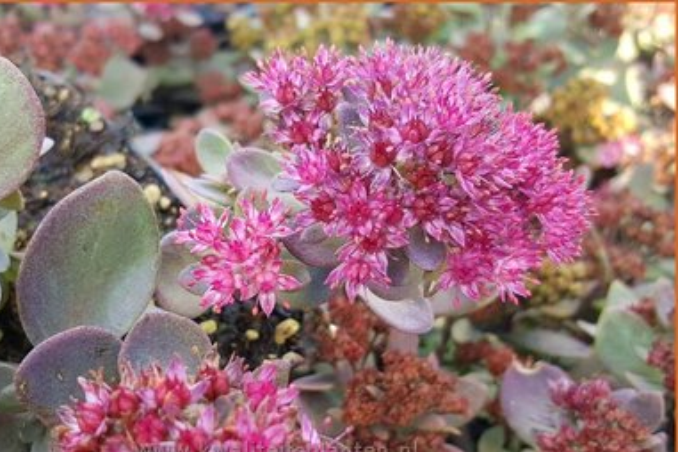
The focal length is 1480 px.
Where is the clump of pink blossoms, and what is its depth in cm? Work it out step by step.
Position in the image: (419, 166)
Opposite edges: (248, 77), (579, 248)
Apparent size = √((579 − 248)² + (248 − 77)²) = 373 px
True size ≈ 5.9 cm
Distance = focal length × true size ÷ apparent size = 1480 × 5.9 ÷ 373 = 23.4 cm
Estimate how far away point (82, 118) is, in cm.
32.3
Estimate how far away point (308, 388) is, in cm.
28.6
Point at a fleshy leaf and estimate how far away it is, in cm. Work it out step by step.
Position in the image: (91, 260)
Opposite edges: (36, 342), (139, 187)
Apparent size = √((139 − 36)² + (342 − 187)²) = 186 px
True size ≈ 3.1 cm
Distance = focal length × true size ÷ apparent size = 1480 × 3.1 ÷ 186 = 24.7 cm
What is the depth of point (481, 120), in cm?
23.6
